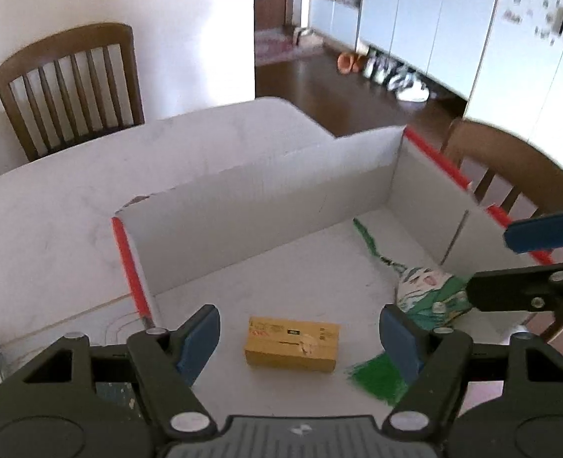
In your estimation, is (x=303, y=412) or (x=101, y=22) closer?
(x=303, y=412)

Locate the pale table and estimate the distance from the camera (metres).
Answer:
(30, 230), 0.386 metres

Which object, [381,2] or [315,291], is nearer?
[315,291]

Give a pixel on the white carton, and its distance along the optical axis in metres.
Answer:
(264, 194), 0.320 metres

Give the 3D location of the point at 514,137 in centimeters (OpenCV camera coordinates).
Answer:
(36.1, -14.1, 48.8)

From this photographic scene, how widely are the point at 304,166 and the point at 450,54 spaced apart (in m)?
1.918

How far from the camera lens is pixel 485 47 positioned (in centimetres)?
153.5

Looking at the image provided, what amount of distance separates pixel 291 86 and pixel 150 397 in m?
2.305

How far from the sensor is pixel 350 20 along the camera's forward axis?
231.6 centimetres

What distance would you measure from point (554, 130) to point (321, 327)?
176.3cm

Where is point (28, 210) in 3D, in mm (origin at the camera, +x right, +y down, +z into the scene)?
(-330, -22, 407)

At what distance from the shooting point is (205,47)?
1148 millimetres

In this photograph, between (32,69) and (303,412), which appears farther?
(32,69)

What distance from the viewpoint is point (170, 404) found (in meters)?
0.066

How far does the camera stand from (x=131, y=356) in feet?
0.291

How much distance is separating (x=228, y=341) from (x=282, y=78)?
2.223 meters

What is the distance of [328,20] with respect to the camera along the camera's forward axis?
2504mm

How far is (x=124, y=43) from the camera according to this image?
0.918 metres

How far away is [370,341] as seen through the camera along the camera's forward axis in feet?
1.001

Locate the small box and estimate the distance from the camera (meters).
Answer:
(291,343), 0.273 meters
